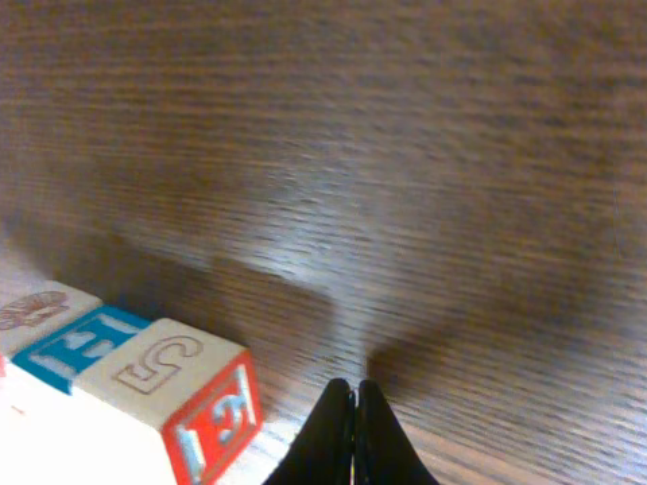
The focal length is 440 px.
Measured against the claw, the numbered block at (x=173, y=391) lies left.
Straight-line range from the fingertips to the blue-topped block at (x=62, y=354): 8.1 cm.
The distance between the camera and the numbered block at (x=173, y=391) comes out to 9.9 cm.
